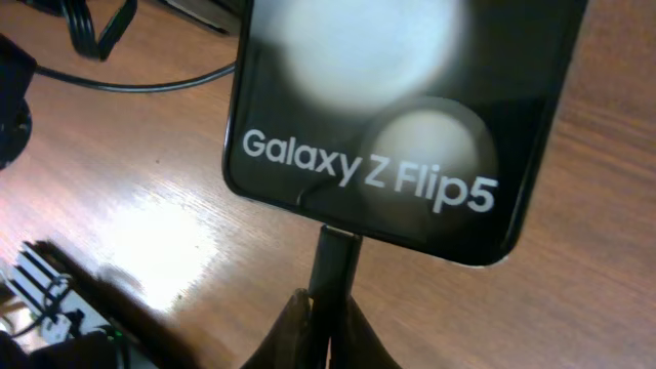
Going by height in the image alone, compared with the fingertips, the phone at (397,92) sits higher.
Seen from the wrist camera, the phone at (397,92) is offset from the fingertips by 0.016 metres right.
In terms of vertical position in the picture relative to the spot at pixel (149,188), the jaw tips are further down.
